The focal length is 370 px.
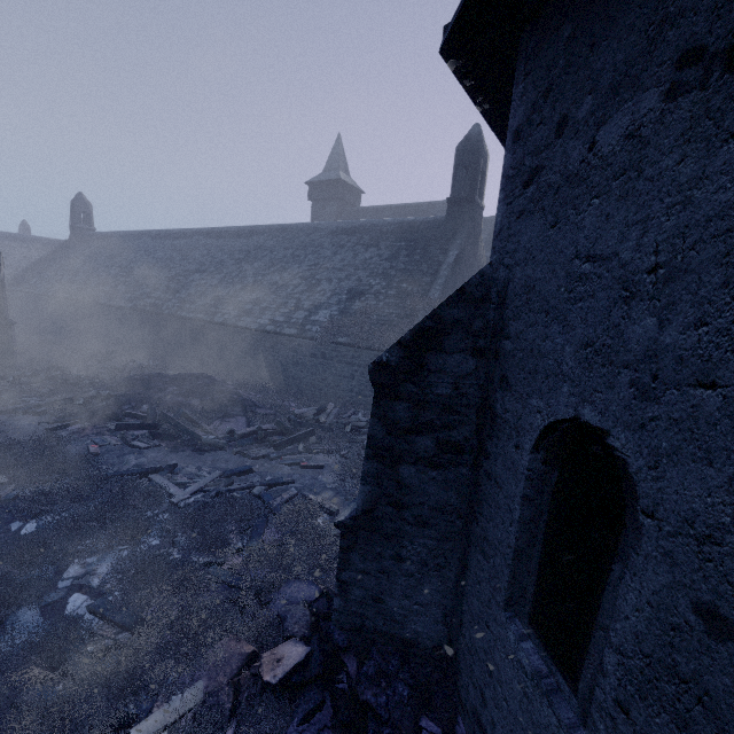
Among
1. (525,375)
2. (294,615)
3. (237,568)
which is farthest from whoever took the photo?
(237,568)

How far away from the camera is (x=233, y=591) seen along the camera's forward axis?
18.3ft

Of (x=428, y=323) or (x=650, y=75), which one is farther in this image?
(x=428, y=323)

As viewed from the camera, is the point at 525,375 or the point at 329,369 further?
the point at 329,369

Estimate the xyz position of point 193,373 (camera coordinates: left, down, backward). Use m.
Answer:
(7.93, 0.29, -16.75)

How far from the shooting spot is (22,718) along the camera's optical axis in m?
3.71

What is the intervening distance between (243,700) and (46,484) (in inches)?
277

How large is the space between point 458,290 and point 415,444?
5.28 ft

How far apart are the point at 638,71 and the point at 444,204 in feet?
105

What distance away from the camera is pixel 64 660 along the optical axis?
4.39m

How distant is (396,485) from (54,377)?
56.5 feet

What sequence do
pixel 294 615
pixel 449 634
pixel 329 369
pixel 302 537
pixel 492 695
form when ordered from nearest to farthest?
pixel 492 695, pixel 449 634, pixel 294 615, pixel 302 537, pixel 329 369

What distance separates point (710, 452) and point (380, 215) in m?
35.4

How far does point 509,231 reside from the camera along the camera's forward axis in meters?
3.43

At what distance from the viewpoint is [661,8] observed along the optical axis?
1968 millimetres

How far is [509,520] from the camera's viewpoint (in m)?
3.16

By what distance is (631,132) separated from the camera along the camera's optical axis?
212cm

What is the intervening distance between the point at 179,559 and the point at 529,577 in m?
5.46

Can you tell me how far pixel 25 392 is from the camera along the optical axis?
13586 millimetres

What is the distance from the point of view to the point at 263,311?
18359 mm

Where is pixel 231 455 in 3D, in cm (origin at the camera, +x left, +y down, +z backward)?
(384, 251, -1036)

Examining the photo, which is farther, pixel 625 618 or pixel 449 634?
pixel 449 634

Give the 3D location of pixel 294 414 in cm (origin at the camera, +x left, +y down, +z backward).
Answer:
(260, 170, -1309)
